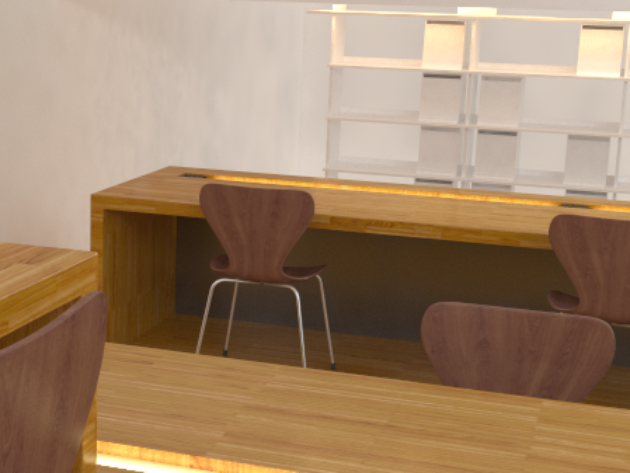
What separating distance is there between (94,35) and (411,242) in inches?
136

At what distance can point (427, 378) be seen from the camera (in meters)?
4.40

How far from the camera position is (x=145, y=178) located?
466cm

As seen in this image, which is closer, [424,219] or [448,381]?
[448,381]

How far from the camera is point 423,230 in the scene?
4013mm

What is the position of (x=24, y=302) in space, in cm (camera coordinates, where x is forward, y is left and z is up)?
(146, 35, -8)

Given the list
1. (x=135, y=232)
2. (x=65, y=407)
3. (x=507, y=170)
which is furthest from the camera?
(x=507, y=170)

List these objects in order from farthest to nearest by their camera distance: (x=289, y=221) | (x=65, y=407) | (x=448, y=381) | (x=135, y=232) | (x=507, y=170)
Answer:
(x=507, y=170) → (x=135, y=232) → (x=289, y=221) → (x=448, y=381) → (x=65, y=407)

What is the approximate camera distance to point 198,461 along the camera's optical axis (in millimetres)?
1965

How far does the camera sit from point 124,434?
2.04 meters

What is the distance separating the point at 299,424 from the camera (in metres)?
2.13

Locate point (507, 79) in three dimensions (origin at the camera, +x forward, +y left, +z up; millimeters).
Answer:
(7945, -1193, 982)

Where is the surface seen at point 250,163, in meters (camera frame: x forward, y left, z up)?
(10.86, 0.57, 0.64)

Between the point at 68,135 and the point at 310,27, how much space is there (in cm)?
525

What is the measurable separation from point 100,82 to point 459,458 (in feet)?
19.6

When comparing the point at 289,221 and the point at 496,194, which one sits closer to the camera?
the point at 289,221

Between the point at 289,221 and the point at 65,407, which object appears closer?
the point at 65,407

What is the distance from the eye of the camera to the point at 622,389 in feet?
14.4

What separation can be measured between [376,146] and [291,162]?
0.84 m

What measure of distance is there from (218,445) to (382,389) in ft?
1.43

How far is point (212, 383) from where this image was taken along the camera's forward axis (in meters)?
2.32

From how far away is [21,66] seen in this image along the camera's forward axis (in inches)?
261

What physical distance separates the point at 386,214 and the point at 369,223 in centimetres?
11
